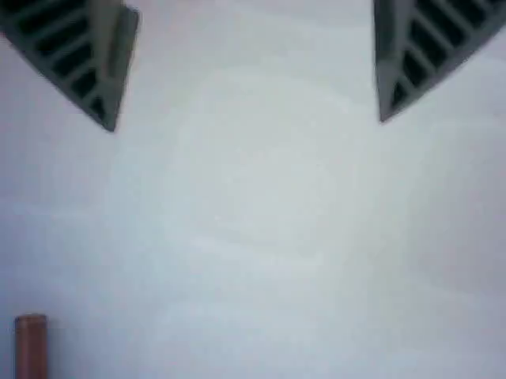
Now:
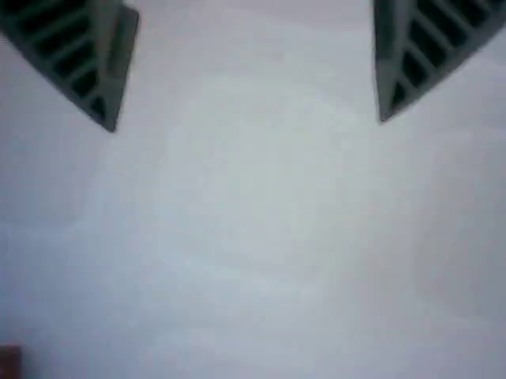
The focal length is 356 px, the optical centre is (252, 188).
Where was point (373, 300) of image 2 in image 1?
[366, 302]
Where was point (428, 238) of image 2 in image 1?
[417, 243]
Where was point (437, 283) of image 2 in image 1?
[426, 286]
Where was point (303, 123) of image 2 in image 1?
[299, 136]
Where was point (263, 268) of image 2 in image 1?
[263, 271]
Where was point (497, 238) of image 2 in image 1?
[482, 243]
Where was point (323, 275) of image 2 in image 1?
[319, 278]
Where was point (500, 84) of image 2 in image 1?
[481, 101]
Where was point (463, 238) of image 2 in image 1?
[450, 243]
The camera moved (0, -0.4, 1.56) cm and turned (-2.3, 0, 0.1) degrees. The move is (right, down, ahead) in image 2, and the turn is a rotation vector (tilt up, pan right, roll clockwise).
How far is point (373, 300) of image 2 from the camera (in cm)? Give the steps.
Match in image 1: (366, 302)
Lens distortion: small
With the camera's turn undone = (366, 302) rotated by (2.3, 0, -0.1) degrees = (365, 286)
Parallax in y = 286 - 300 = -14 px
Pixels from centre = 286 - 188 = 98 px
Depth = (focal length · move down - pixels from centre · move ahead) / parallax = (356 · (-0.4) - 98 · 1.56) / (-14) = (-142.4 - 152.88) / (-14) = -295.28 / (-14) = 21.1 cm
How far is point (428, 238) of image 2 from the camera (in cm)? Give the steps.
Match in image 1: (417, 243)
Lens distortion: small
With the camera's turn undone = (417, 243) rotated by (2.3, 0, -0.1) degrees = (416, 228)
Parallax in x = 416 - 428 = -12 px
Pixels from centre = 416 - 252 = 164 px
Depth = (focal length · move right - pixels from centre · move ahead) / parallax = (356 · 0 - 164 · 1.56) / (-12) = (0 - 255.84) / (-12) = -255.84 / (-12) = 21.3 cm
